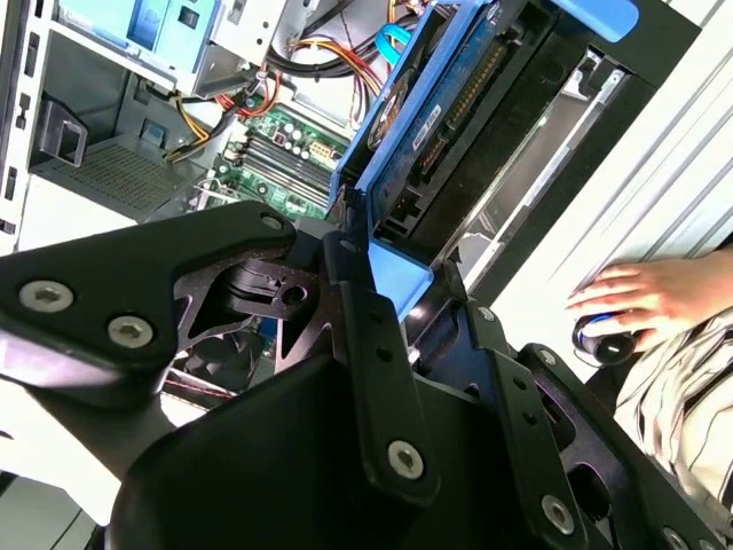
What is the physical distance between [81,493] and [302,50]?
0.383m

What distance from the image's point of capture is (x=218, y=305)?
4.12 inches

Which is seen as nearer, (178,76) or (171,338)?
(171,338)

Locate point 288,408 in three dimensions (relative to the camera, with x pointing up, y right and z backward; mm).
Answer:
(-21, -12, -71)

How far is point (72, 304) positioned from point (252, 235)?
0.041m

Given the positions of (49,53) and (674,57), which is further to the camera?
(49,53)

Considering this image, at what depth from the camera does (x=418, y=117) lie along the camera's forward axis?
0.480 feet

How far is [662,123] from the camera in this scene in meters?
0.433

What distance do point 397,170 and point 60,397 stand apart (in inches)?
4.48

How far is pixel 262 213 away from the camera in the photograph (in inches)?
4.32

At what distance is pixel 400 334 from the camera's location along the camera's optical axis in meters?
0.090

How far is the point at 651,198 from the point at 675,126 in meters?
0.073

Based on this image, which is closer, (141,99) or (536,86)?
(536,86)

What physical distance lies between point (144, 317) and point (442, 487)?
54mm

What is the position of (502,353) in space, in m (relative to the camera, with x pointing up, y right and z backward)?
(-0.018, 0.031, -0.103)

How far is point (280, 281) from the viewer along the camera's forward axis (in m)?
0.107

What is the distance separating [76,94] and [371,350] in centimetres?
37.5

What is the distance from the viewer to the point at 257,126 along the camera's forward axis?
434 millimetres

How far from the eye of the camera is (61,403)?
0.063 metres

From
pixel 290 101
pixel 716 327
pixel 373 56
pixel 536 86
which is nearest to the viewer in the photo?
pixel 536 86

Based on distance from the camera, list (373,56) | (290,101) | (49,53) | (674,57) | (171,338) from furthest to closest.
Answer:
(290,101) > (373,56) > (49,53) > (674,57) > (171,338)

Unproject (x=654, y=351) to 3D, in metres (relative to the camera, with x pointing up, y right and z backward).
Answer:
(-0.099, 0.363, -0.563)

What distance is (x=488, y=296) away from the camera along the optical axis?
330 mm
